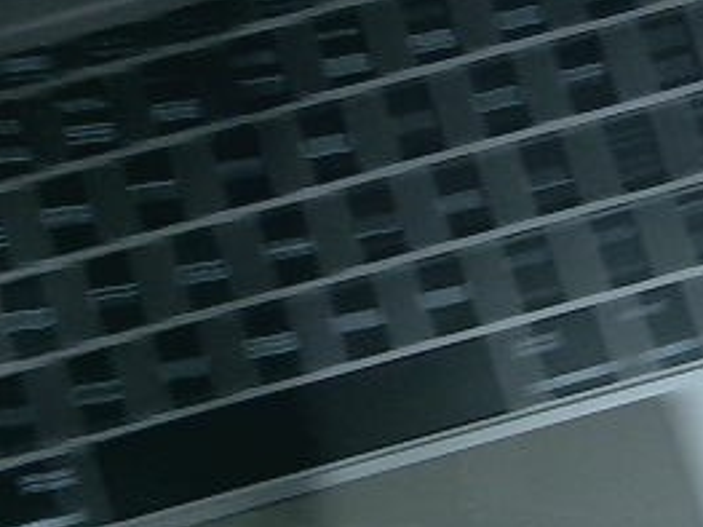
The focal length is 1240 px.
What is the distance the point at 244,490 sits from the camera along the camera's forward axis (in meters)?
0.256

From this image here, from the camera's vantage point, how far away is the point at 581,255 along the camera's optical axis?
0.260 m

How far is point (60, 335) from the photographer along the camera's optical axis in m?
0.258

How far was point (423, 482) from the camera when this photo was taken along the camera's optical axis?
0.257 meters

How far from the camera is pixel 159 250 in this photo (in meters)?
0.259

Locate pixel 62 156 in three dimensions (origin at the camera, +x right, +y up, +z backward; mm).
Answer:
(-61, 23, -261)

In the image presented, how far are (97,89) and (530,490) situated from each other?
0.405 ft

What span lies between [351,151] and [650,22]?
0.227 feet

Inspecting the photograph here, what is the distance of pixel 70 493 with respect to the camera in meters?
0.256

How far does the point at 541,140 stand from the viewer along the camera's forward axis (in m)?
0.261

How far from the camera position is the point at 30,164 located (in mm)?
261

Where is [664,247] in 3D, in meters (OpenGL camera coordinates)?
(0.065, 0.003, -0.260)

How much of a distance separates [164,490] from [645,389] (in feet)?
0.333

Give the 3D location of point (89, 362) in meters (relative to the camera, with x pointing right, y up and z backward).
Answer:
(-0.054, -0.021, -0.258)

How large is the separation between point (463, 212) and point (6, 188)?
0.096 m

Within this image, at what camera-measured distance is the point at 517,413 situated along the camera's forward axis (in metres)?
0.257

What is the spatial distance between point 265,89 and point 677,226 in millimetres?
91

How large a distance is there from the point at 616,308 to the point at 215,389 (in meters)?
0.085
